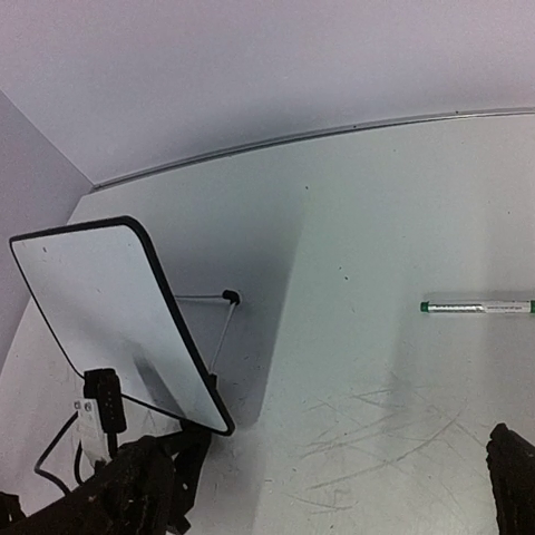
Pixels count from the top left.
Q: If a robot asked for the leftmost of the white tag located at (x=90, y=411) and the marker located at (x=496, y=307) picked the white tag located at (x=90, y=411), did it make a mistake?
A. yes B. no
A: B.
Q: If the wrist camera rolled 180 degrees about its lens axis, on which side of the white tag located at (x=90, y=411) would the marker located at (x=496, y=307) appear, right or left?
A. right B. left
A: B.
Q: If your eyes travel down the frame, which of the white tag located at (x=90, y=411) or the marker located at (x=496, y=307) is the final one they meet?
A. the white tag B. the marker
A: A.
